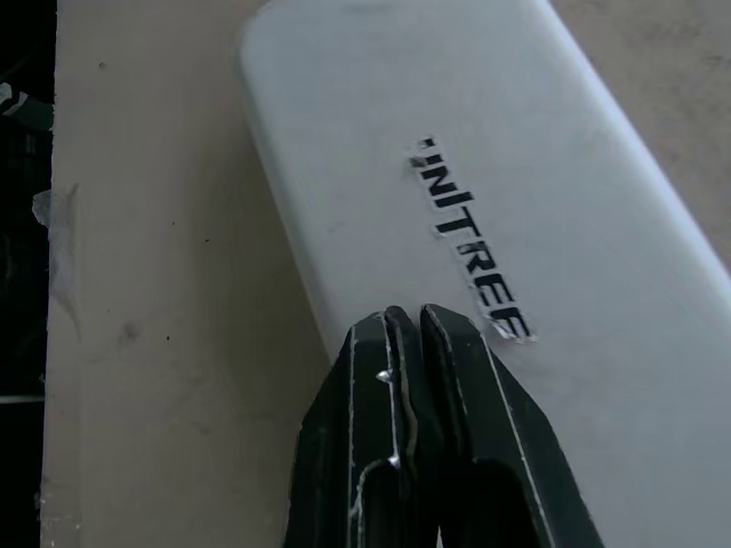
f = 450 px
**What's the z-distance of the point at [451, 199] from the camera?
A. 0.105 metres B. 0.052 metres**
A

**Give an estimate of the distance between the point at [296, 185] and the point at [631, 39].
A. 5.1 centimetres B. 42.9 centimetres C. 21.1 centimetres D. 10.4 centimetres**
D

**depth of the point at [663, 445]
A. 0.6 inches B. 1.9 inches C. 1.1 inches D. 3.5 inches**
D

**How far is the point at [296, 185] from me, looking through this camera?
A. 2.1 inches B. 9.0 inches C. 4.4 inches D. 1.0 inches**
C

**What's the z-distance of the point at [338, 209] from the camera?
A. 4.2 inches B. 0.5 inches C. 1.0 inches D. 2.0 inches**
A

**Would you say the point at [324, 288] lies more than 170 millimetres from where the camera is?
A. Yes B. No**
B

